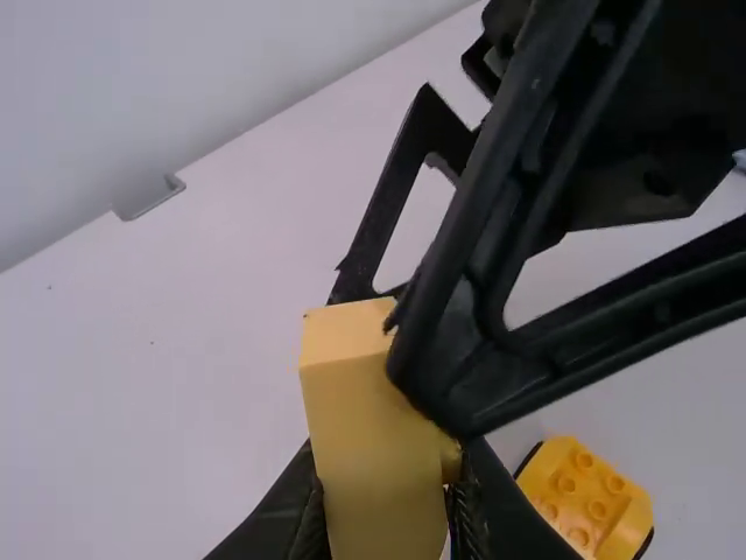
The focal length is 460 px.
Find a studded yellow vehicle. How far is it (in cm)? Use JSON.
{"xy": [584, 502], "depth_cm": 21.6}
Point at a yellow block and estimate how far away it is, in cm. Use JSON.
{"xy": [374, 442], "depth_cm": 6.4}
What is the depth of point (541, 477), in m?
0.220
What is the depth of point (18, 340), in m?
0.336
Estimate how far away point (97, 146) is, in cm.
41.1
